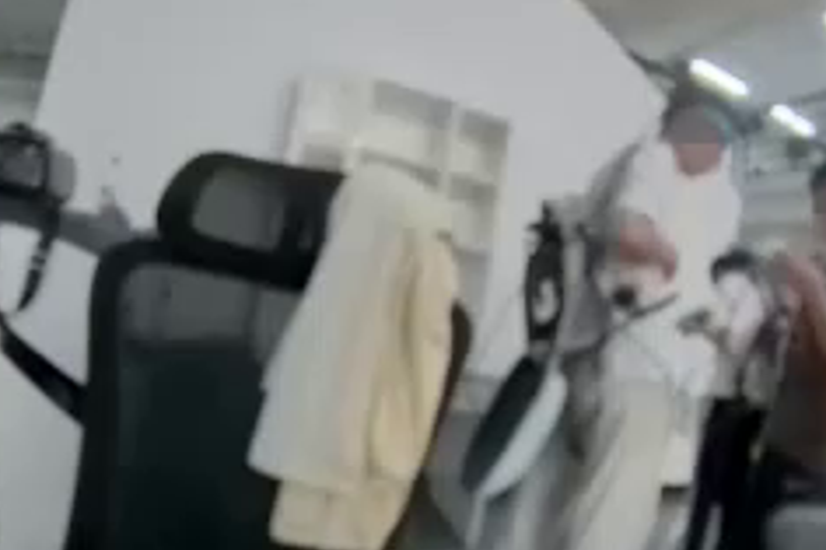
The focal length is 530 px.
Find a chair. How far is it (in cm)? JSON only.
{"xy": [166, 397], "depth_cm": 66.6}
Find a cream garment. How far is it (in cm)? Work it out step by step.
Position in the image: (369, 355)
Opposite edges: (280, 343), (447, 384)
Size in pixels = √((447 - 280)² + (384 - 343)²) = 172 px
True size ≈ 20.3 cm
Distance = focal length × true size / size in pixels = 530 × 20.3 / 172 = 62.6 cm
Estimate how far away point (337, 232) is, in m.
0.64
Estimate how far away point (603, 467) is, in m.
1.24
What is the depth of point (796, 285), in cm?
103.4
